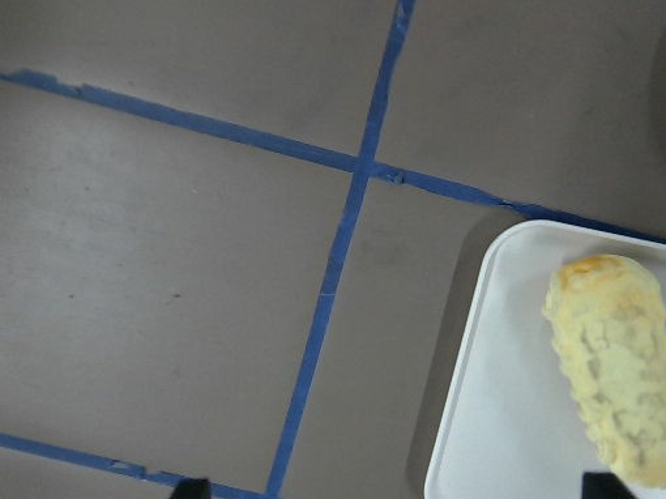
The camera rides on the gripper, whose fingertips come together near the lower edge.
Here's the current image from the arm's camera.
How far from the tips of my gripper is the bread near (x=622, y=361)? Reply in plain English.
Distance is 9.6 inches.
